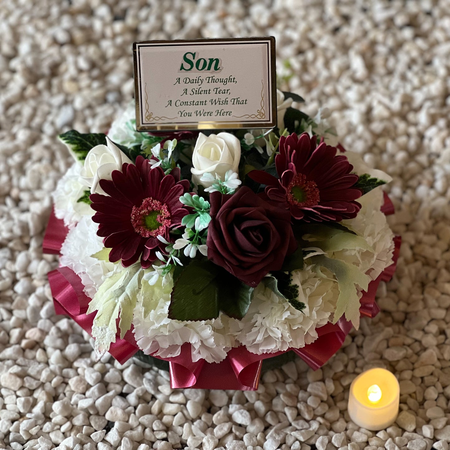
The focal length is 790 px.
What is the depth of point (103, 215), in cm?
53.9
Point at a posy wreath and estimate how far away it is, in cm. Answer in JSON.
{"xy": [219, 244], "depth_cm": 51.0}
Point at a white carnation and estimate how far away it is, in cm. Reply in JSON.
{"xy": [285, 317], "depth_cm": 54.2}
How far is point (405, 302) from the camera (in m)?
0.70
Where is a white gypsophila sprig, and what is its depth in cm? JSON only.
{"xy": [221, 184], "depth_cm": 54.1}
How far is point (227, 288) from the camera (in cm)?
55.4
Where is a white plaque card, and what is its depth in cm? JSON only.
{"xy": [206, 83], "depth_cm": 59.3}
